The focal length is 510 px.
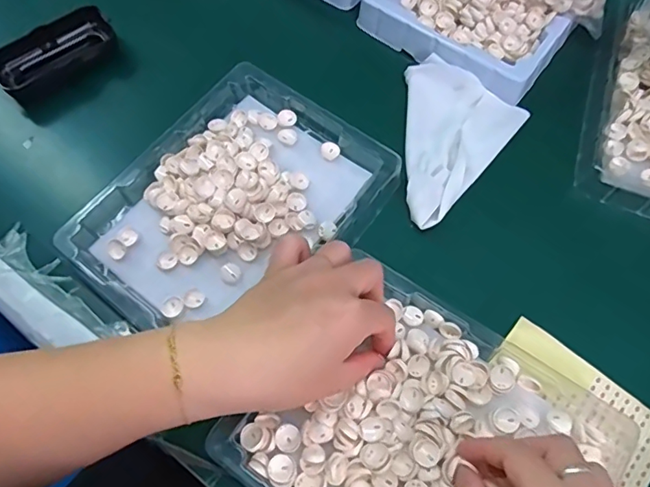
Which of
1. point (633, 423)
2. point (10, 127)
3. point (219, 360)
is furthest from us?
point (10, 127)

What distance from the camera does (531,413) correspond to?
0.334 m

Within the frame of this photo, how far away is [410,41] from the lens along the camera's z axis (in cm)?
46.9

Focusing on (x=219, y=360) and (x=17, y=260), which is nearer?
(x=219, y=360)

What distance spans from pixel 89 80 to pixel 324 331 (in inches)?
13.36

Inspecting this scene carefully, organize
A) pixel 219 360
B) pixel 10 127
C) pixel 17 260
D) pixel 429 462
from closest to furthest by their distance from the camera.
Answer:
pixel 219 360 < pixel 429 462 < pixel 17 260 < pixel 10 127

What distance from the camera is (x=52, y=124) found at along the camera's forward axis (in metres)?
0.459

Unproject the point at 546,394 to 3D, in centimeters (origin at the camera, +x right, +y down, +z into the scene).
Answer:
(15.5, 10.6, 35.6)

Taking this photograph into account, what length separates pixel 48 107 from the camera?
45.1 cm

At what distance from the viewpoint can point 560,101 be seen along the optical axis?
46.9 centimetres

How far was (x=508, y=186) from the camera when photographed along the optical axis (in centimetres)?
45.5

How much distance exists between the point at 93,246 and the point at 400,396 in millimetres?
251

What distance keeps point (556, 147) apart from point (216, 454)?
0.376 metres

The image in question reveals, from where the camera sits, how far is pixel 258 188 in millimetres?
386

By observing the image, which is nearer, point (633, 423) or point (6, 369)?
point (6, 369)

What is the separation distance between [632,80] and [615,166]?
0.280ft

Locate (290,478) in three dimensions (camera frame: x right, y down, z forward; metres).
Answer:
(-0.022, 0.145, 0.315)

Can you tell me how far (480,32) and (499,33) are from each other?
0.053 ft

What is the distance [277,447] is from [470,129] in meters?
0.298

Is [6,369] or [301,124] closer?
[6,369]

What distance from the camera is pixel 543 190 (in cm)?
45.0

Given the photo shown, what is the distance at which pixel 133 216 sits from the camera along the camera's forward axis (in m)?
0.396

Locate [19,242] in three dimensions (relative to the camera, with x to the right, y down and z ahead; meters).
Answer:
(-0.242, -0.001, 0.404)
